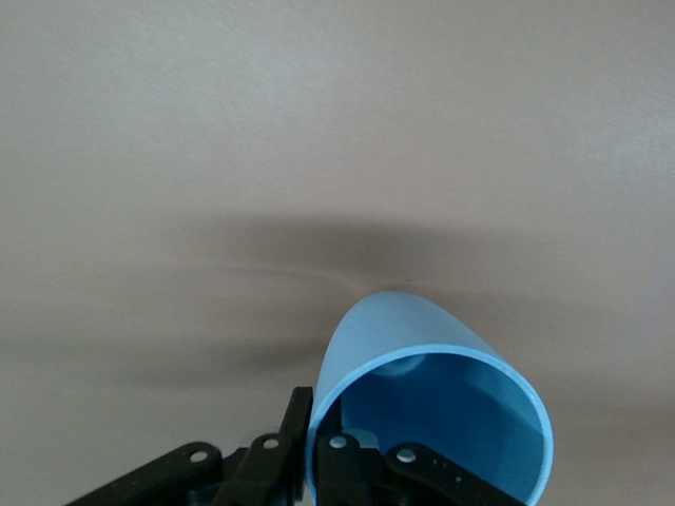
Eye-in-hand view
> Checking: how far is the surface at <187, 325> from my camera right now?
The surface at <187, 325> sits about 9.4in away.
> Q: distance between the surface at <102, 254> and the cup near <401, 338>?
Somewhere around 7.0in.
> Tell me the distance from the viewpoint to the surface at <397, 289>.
That's 9.7in.
